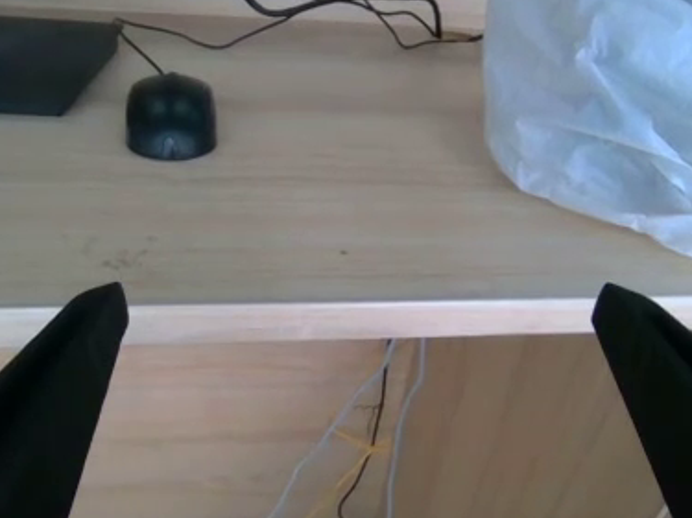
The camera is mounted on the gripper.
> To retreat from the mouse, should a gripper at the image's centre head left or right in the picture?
Right.
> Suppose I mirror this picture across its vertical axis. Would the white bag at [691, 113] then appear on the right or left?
Left.
